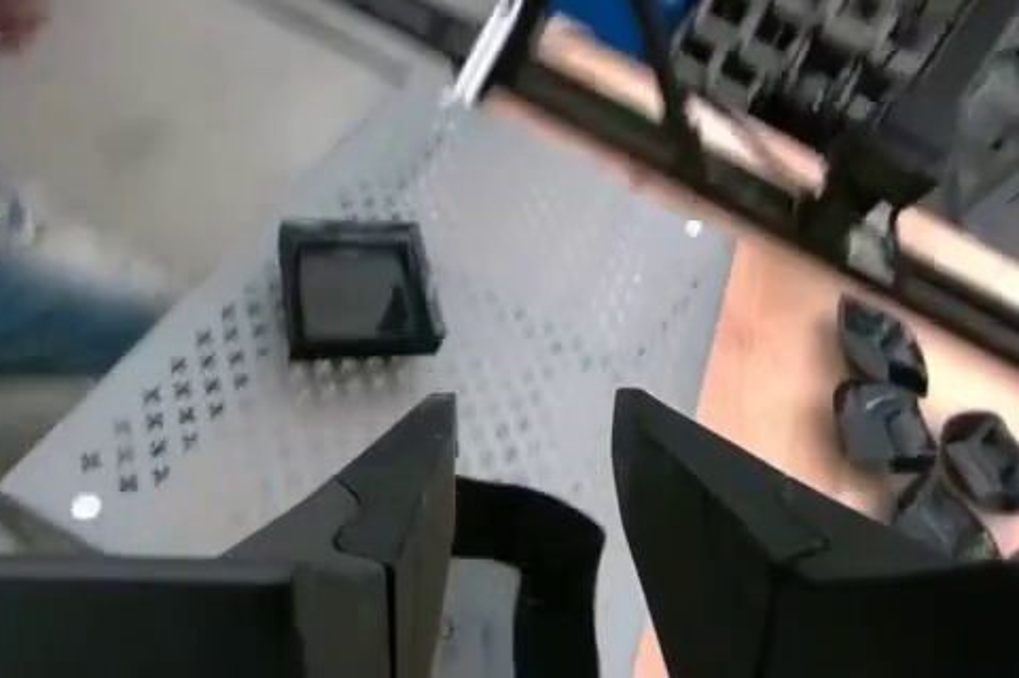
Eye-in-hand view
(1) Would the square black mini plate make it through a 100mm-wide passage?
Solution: Yes
